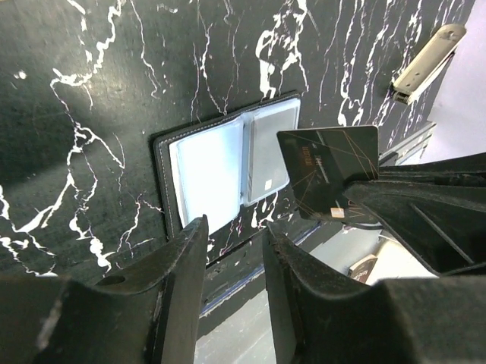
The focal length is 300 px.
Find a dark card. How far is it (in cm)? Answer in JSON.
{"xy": [328, 158], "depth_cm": 17.3}
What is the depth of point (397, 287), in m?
0.033
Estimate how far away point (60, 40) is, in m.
0.140
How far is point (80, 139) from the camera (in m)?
0.168
